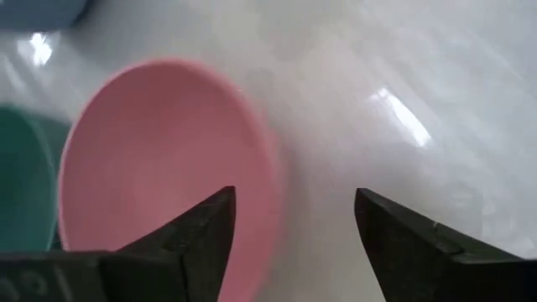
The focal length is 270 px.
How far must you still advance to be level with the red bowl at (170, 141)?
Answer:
around 84 millimetres
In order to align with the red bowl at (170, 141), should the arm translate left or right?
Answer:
left
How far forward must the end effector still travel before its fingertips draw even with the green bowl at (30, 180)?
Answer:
around 135 millimetres
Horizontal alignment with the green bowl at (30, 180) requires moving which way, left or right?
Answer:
left
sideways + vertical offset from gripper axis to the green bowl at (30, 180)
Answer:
242 millimetres left / 60 millimetres down
